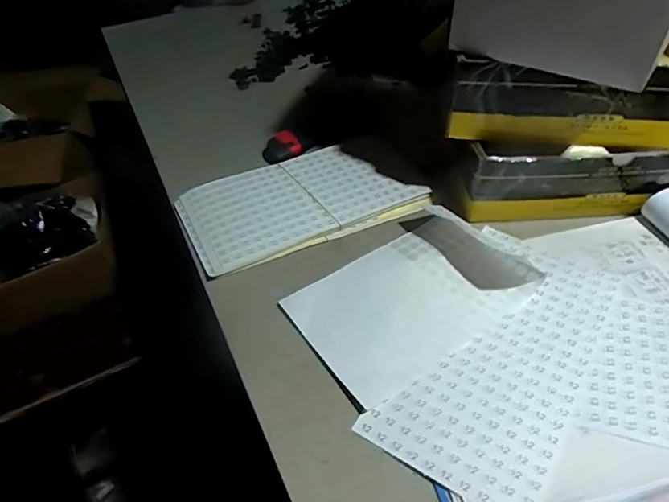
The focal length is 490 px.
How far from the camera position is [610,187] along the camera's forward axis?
450 millimetres

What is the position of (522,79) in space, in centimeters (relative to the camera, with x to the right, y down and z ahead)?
(15.2, -13.9, 39.6)

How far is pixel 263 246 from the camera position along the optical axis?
45.3 cm

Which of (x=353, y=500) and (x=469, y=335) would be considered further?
(x=469, y=335)

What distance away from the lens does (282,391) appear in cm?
35.9

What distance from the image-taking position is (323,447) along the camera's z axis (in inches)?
13.06

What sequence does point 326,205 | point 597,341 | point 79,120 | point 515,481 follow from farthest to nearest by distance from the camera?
point 79,120
point 326,205
point 597,341
point 515,481

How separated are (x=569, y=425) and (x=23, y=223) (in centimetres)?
79.5

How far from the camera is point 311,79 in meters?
0.711

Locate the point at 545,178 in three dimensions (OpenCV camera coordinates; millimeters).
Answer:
(189, -65, 440)

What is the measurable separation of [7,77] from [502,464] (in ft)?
4.156

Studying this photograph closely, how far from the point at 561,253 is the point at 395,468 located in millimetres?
246

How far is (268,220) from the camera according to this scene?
472 millimetres

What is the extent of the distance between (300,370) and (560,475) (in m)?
0.186

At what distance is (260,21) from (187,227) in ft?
1.633

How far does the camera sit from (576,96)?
396mm

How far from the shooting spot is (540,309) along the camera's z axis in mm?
395

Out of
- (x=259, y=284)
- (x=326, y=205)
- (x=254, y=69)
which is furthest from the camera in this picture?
(x=254, y=69)

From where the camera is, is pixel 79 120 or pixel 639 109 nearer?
pixel 639 109

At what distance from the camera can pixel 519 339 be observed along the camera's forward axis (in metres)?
0.377

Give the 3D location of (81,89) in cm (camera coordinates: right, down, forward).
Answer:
(-54.4, -34.7, 105.4)

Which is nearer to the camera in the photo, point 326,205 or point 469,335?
point 469,335

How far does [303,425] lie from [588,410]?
0.196 metres
